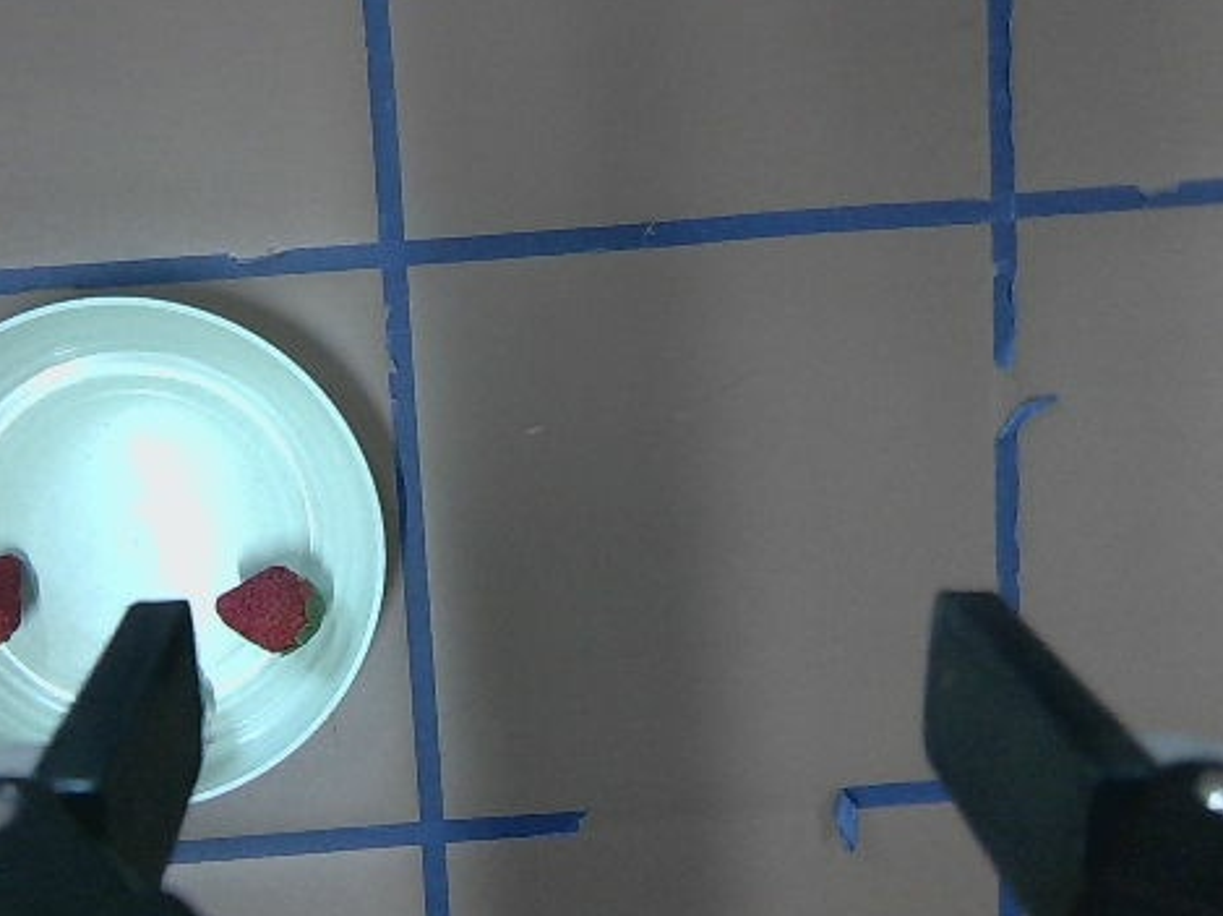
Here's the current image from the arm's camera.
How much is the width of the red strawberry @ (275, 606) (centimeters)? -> 3.3 cm
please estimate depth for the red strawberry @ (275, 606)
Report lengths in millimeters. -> 458 mm
